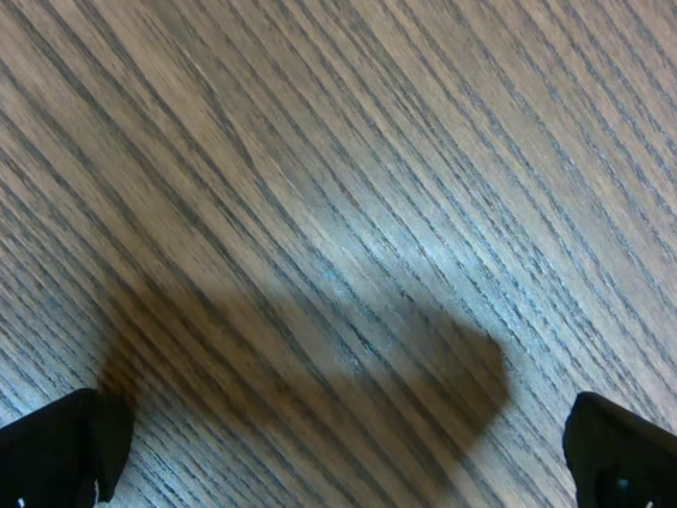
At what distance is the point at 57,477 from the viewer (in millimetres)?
78

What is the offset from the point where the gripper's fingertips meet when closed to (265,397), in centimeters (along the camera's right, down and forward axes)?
(-1.2, -0.2, 0.6)

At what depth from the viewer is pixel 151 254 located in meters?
0.094

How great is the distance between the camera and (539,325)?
4.40 inches

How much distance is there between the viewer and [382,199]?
0.336 ft

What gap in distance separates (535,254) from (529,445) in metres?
0.047

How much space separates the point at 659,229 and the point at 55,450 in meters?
0.140

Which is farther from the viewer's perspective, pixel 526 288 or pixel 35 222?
pixel 526 288

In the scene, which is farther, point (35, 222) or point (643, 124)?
point (643, 124)

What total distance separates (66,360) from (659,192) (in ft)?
0.469

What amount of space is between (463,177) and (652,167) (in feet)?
0.164

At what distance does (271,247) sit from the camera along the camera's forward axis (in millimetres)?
99

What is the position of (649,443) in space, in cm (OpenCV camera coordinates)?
(4.7, 2.9, 7.1)

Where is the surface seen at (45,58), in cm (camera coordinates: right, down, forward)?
(-5.8, -3.9, 8.8)

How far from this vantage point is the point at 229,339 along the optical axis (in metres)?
0.098

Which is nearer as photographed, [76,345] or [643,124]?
[76,345]

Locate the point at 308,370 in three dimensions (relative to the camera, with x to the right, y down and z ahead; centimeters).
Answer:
(-0.7, 2.6, 10.2)

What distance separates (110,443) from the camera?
0.093m

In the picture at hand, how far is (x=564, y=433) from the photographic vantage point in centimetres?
9.6

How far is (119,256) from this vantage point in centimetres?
9.3

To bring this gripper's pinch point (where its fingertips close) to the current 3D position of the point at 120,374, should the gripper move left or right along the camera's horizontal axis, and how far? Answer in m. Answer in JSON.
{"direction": "left", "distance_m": 0.042}

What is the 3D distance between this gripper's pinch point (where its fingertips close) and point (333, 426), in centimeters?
1.1

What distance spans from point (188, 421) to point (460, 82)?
0.096 metres
